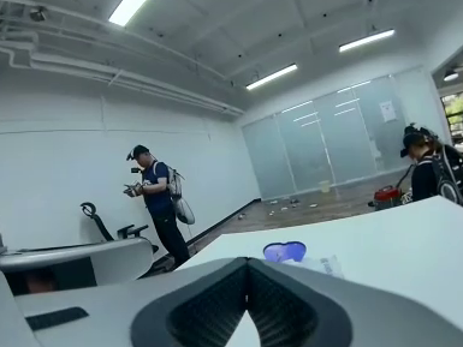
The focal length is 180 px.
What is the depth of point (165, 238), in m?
1.993
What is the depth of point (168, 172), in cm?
208.9
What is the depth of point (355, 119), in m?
3.956
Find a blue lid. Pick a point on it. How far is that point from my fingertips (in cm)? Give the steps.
Where the fingertips would meet: pixel (236, 257), depth ≈ 10.7 cm
Blue lid: pixel (284, 253), depth ≈ 41.1 cm
Forward = object depth − fingertip depth = 41.1 − 10.7 = 30.4 cm
Right of the fingertips ≈ 9.4 cm
Down from the fingertips ≈ 14.3 cm
Straight-line distance = √(forward² + right² + down²) = √(30.4² + 9.4² + 14.3²) = 34.9 cm
